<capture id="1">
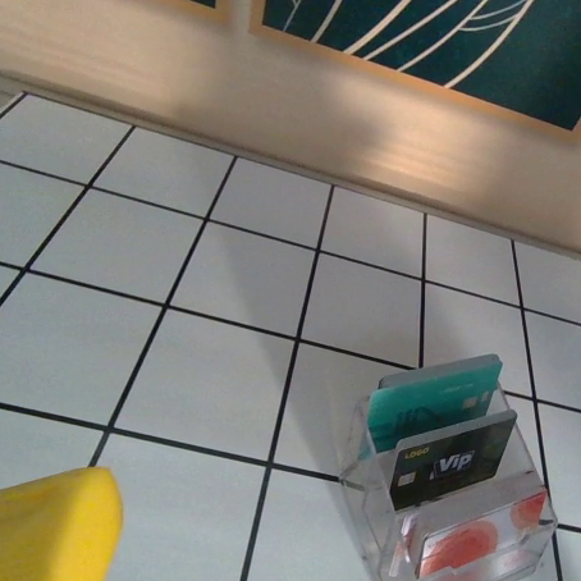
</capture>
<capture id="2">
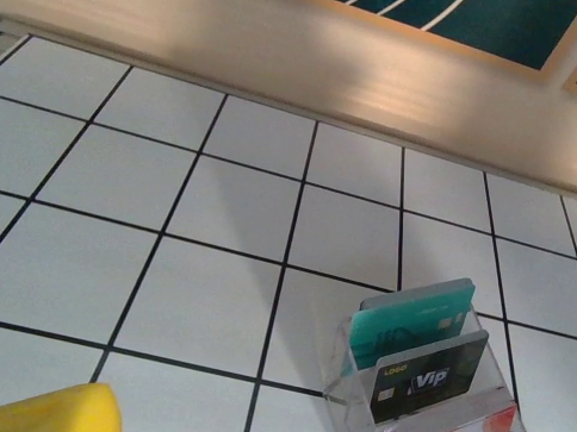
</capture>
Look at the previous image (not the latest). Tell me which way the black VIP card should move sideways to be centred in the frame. left
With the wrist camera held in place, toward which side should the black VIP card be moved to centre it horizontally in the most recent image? left
